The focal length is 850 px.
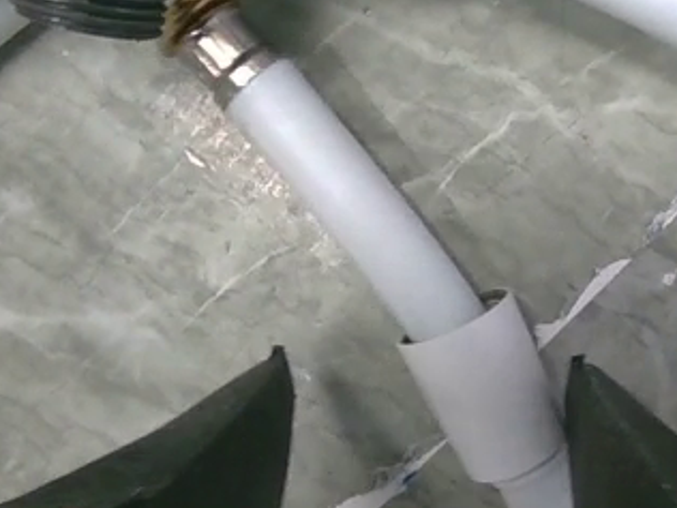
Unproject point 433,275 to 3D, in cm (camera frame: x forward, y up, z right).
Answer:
(14.5, -0.4, 1.7)

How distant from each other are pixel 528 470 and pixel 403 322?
3.4 centimetres

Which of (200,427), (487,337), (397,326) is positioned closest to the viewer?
(200,427)

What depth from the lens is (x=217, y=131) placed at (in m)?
0.16

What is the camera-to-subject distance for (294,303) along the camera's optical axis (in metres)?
0.17

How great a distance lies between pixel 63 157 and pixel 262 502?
82 millimetres

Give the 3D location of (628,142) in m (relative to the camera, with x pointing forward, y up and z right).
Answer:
(0.146, 0.020, 0.052)

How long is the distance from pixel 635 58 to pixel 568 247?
0.117 feet

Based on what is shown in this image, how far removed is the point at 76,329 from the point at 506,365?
0.292 ft

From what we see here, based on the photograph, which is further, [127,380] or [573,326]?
[127,380]

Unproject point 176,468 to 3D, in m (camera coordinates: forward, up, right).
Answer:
(0.097, -0.024, -0.018)

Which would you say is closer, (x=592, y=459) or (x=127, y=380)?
(x=592, y=459)

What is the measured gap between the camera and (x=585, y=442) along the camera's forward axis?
0.12 m

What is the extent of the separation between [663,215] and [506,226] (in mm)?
28

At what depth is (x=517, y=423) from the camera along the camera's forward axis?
14.3cm

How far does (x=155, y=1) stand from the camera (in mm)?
122

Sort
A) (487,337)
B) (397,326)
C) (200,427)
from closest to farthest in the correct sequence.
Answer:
(200,427)
(487,337)
(397,326)

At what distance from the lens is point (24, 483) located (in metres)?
0.19

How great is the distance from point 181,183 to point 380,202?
0.04 meters

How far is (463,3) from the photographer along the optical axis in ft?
0.49

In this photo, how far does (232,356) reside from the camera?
17.1 centimetres

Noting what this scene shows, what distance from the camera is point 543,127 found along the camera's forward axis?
14.9 cm

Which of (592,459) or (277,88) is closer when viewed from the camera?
(592,459)
